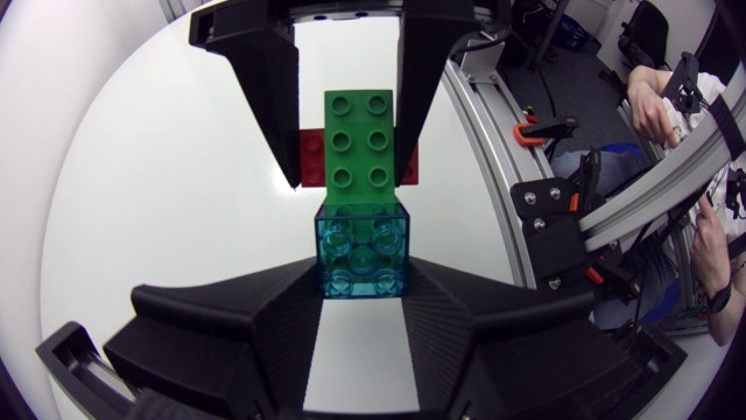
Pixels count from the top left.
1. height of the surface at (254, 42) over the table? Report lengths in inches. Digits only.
8.0
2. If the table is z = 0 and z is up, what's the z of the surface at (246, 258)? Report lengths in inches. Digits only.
0.0
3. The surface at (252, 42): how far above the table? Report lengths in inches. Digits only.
8.0
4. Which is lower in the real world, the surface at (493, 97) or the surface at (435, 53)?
surface at (493, 97)
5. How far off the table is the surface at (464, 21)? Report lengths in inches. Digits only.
8.3
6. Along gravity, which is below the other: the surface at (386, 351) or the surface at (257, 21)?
surface at (386, 351)
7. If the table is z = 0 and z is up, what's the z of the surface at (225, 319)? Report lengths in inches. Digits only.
8.5
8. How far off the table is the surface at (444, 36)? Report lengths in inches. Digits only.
8.1
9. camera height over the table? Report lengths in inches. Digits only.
10.1
